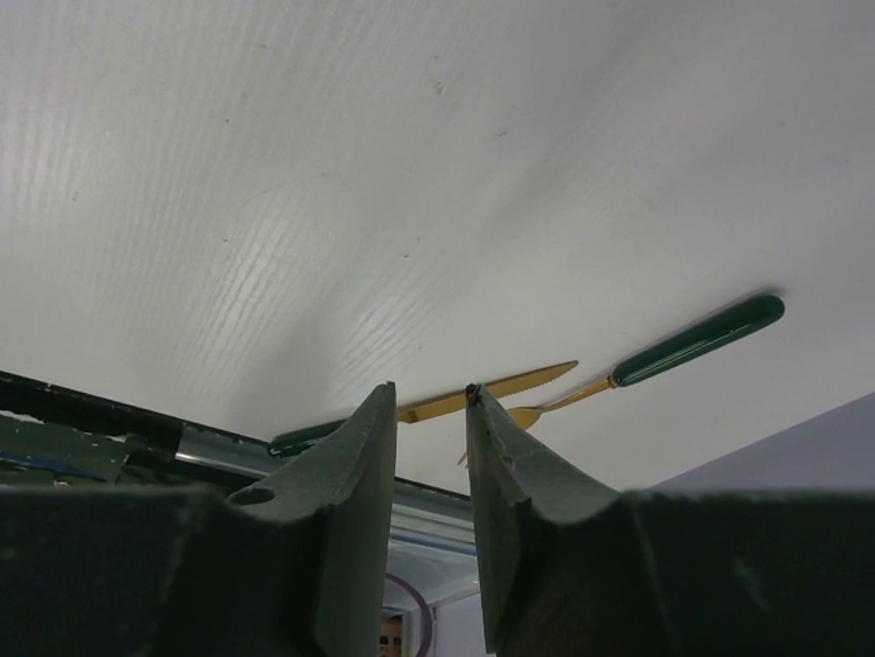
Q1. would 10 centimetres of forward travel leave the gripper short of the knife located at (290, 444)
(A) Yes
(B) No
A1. (B) No

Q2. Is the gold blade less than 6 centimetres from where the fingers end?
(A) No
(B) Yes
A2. (A) No

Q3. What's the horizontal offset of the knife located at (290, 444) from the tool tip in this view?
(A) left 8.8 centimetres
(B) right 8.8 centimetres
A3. (A) left 8.8 centimetres

